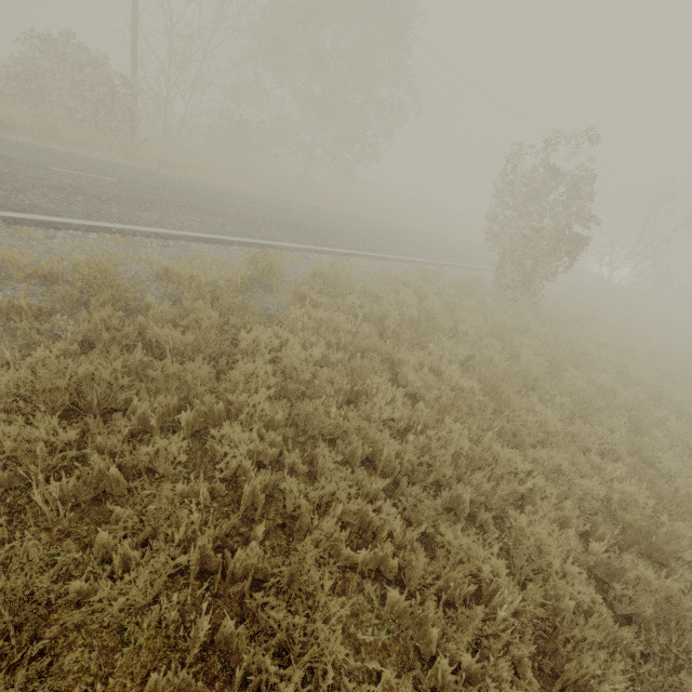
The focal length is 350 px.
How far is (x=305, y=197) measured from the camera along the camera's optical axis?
20.5 meters

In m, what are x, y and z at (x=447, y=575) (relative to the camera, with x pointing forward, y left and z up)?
(3.07, -0.90, -2.04)

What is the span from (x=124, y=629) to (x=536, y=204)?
54.0 ft

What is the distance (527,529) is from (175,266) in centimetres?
579

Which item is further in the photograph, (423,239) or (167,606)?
(423,239)

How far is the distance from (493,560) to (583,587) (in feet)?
3.69

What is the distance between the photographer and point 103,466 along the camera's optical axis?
286 cm

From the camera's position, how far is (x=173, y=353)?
4672 mm

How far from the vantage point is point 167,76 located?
56.1 feet

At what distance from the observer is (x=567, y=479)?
4.66m

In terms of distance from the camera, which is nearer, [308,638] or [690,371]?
[308,638]

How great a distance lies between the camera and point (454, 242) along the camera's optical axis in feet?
77.5

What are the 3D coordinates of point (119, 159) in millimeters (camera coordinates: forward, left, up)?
(13656, 8941, 7362)

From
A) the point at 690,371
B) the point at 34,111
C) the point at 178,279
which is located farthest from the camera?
the point at 34,111

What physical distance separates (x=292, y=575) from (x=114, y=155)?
17297mm

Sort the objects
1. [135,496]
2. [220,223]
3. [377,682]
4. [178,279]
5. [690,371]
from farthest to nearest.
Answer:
[690,371] > [220,223] > [178,279] > [135,496] > [377,682]

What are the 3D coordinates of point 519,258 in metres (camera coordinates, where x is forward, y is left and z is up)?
(13.34, -6.69, 3.35)

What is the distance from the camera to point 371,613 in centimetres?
288

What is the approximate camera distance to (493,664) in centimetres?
266

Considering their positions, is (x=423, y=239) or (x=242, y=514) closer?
(x=242, y=514)

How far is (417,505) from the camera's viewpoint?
3.59 metres

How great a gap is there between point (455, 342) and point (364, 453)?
5.24 meters

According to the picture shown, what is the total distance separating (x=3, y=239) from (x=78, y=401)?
437 centimetres
